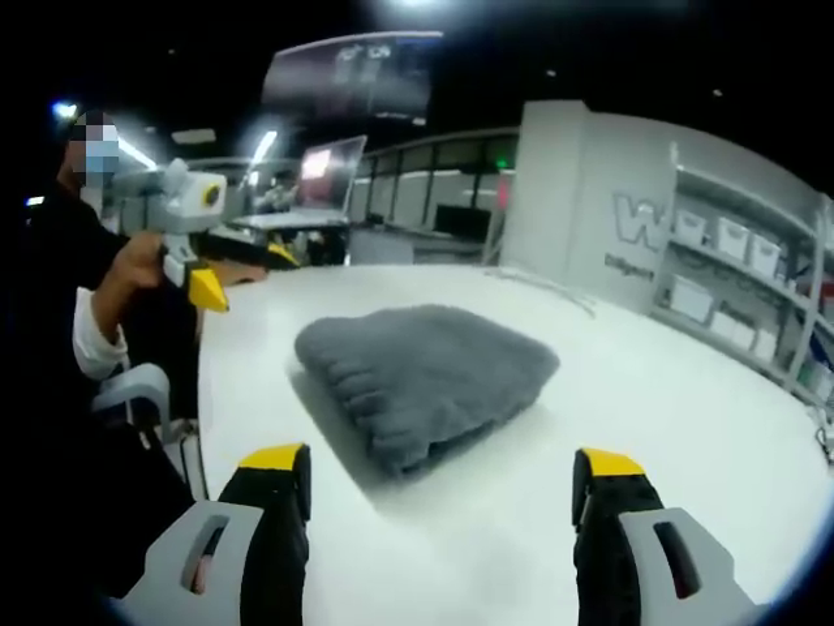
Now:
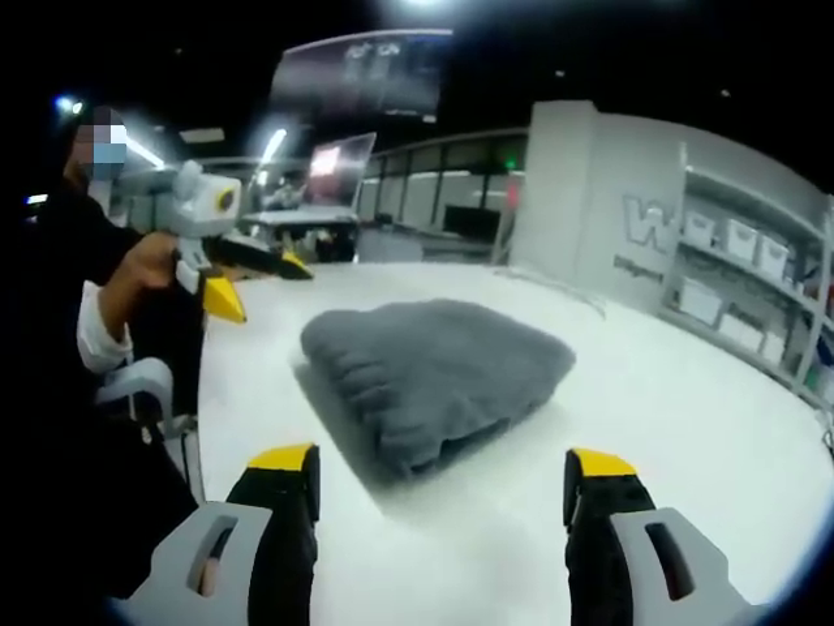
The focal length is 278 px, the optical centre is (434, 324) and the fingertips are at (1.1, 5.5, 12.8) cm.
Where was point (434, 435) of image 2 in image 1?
[422, 438]
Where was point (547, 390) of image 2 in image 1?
[532, 393]
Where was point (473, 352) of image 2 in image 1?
[461, 358]
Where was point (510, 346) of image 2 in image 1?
[495, 351]
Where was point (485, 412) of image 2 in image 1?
[470, 416]
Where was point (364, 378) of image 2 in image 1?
[355, 385]
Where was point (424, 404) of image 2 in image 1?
[412, 409]
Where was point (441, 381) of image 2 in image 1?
[428, 386]
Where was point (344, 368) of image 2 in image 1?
[338, 375]
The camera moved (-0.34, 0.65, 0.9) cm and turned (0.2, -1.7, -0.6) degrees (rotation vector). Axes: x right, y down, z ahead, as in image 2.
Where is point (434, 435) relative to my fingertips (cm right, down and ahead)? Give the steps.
Match in image 1: (422, 438)
Lens distortion: small
With the camera's turn undone = (422, 438) rotated by (-0.2, 1.7, 0.6) degrees = (429, 439)
Parallax in x = 429 - 434 = -5 px, too small to triangulate
Estimated depth ≈ 13.3 cm
Right of the camera ≈ 0.0 cm
Down from the camera ≈ 5.6 cm
Offset = (right, down, depth) - fingertips = (0.0, 5.6, 13.3) - (1.1, 5.5, 12.8) = (-1.1, 0.1, 0.5) cm
If I closed now, would that point be between the fingertips? maybe
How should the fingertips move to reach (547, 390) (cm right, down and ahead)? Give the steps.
Match in image 1: (532, 393)
Lens distortion: small
With the camera's turn undone = (532, 393) rotated by (-0.2, 1.7, 0.6) degrees = (541, 396)
Parallax in x = 541 - 547 = -6 px, too small to triangulate
Estimated depth ≈ 19.6 cm
Right of the camera ≈ 8.7 cm
Down from the camera ≈ 5.0 cm
Offset = (right, down, depth) - fingertips = (8.7, 5.0, 19.6) - (1.1, 5.5, 12.8) = (7.6, -0.5, 6.8) cm
If I closed now, would that point be between the fingertips? no
